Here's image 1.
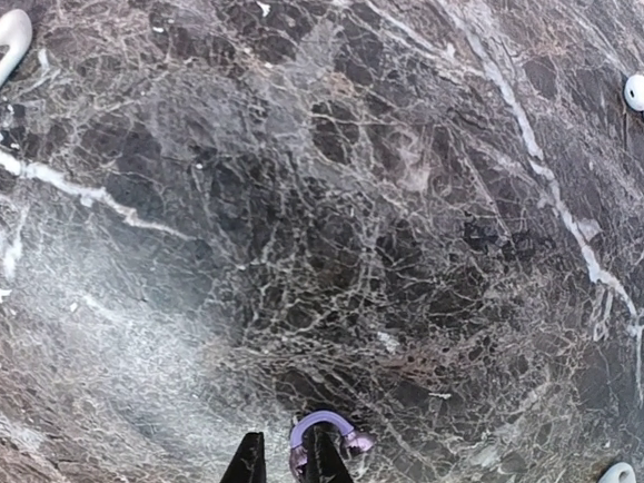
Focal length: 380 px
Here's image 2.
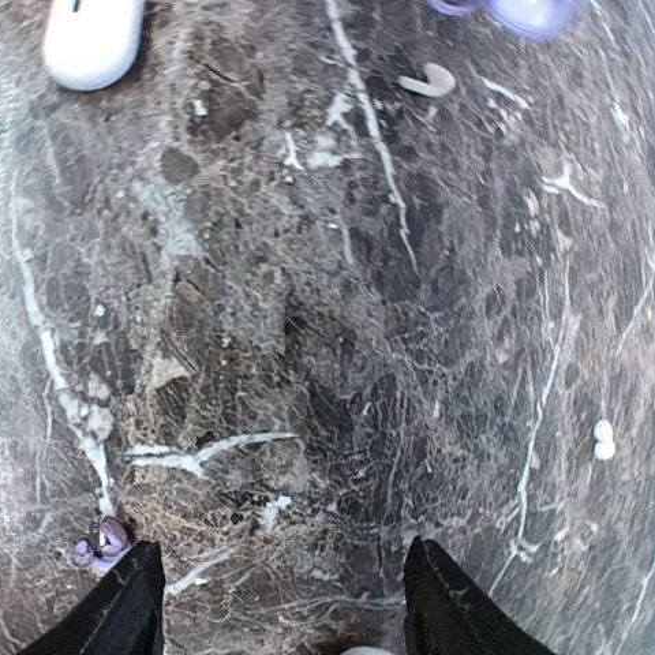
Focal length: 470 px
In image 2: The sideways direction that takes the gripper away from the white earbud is left.
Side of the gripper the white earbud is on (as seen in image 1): left
